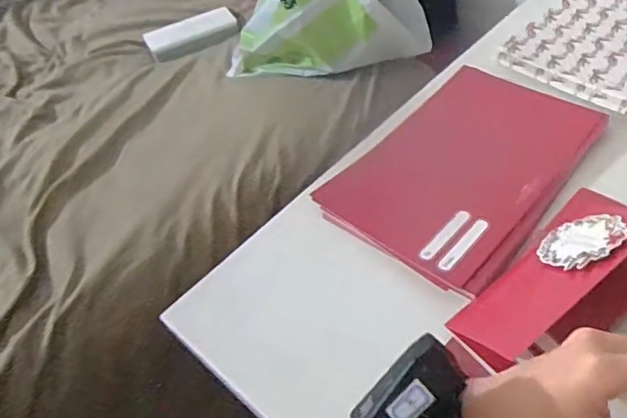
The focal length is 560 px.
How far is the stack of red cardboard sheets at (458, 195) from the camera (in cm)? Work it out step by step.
Endpoints: (514, 82), (390, 255)
True size ≈ 21.2 cm
Size in the image = √((514 - 390)² + (255 - 82)²) = 213 px
Distance = focal length × true size / size in the image = 560 × 21.2 / 213 = 55.7 cm
